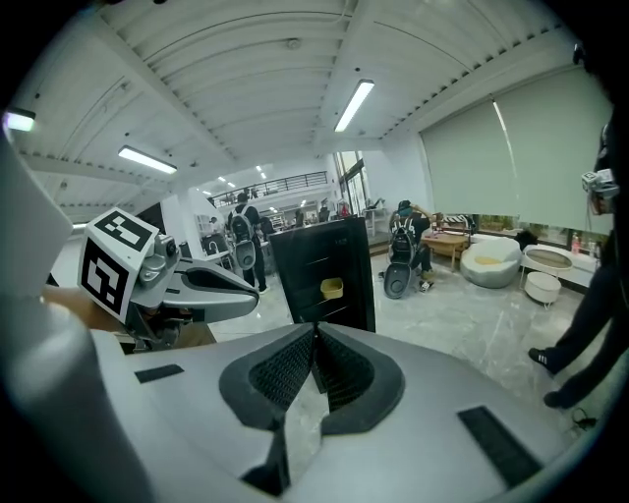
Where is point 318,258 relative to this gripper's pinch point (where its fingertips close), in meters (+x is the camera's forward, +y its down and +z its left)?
(0.627, -0.014, -0.023)

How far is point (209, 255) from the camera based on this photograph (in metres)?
3.25

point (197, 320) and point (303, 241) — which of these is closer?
point (197, 320)

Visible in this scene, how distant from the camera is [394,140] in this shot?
290.3 cm

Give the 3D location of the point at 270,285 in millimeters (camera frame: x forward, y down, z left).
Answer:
(2802, 672, 879)

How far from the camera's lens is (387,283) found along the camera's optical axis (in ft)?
5.69

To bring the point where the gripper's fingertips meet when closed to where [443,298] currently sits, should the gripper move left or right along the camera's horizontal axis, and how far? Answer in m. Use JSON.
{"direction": "right", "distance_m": 1.453}

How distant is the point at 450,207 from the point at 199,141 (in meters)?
4.79

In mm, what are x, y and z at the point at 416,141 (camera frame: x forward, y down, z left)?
(2384, -2330, -2140)

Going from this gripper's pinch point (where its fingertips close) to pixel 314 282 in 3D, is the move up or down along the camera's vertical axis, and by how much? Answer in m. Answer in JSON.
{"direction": "down", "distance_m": 0.117}

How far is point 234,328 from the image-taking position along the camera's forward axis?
63.62 inches

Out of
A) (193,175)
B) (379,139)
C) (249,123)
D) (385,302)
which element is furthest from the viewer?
(379,139)

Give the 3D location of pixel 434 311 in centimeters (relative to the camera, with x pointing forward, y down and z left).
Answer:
(119.7, 61.2, -119.7)

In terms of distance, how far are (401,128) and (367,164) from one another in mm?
1802

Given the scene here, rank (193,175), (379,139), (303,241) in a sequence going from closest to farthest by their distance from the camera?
1. (303,241)
2. (193,175)
3. (379,139)

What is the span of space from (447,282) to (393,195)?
2846 millimetres

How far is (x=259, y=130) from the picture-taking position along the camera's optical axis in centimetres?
215.1

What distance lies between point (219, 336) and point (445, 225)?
4.26 meters

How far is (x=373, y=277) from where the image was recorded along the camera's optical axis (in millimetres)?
2283

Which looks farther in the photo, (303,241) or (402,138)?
(402,138)

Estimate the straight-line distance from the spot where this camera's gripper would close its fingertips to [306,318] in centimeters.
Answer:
68.7

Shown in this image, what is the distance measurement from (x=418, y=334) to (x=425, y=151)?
351.9 centimetres

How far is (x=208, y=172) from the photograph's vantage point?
2.91 metres

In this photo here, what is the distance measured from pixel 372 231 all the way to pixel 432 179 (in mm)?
2025

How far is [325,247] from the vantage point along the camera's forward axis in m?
0.71

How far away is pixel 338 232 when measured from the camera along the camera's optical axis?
2.235 feet

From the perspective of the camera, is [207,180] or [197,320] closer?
[197,320]
